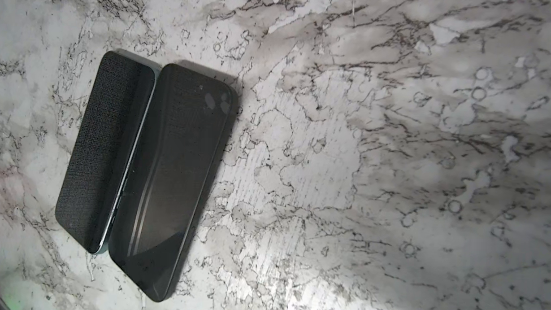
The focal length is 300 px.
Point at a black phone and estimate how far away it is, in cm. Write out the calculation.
Position in the image: (192, 106)
Edges: (134, 282), (204, 75)
Apparent span = √((204 - 134)² + (282 - 75)²) = 219 px
Real span ≈ 14.6 cm
Depth = focal length × real span / apparent span = 300 × 14.6 / 219 = 20.0 cm
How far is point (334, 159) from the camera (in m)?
0.161
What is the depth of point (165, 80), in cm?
21.2
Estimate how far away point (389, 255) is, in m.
0.146
